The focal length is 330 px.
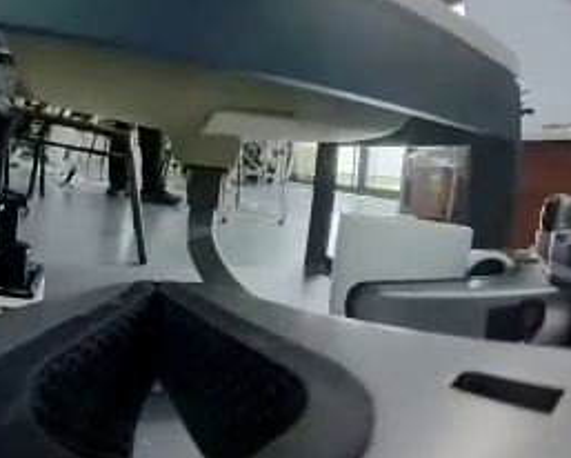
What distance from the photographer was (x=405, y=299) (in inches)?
6.85

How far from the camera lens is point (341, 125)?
0.372 metres

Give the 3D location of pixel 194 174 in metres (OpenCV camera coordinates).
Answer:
(-0.101, -0.060, 0.375)

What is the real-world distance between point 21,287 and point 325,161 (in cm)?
60.7

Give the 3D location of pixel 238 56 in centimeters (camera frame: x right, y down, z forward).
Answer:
(-2.2, -9.8, 17.8)

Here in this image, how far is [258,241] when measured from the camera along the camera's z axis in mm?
1541

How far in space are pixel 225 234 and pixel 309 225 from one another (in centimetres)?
84.9

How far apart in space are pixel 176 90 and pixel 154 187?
74.86 inches

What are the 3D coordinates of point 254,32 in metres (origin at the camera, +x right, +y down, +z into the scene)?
(-0.012, -0.115, 0.180)

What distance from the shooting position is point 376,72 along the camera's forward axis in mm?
246

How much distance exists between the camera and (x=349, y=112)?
35.3cm

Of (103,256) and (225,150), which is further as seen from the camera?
(103,256)

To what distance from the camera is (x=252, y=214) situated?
88.90 inches

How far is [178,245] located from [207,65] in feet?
3.477

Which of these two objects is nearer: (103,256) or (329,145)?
(329,145)

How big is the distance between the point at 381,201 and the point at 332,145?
13.637 feet

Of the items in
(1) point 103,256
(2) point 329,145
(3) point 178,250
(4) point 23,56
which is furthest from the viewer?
(3) point 178,250

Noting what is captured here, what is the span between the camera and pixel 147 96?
0.264 meters

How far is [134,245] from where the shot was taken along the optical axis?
1.042 meters

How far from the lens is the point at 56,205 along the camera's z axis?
1346 millimetres

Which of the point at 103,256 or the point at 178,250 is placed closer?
the point at 103,256

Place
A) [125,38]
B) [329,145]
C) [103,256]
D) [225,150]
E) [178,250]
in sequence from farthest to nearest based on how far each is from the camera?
[178,250] > [103,256] > [329,145] > [225,150] > [125,38]

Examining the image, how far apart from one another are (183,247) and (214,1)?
41.45 inches
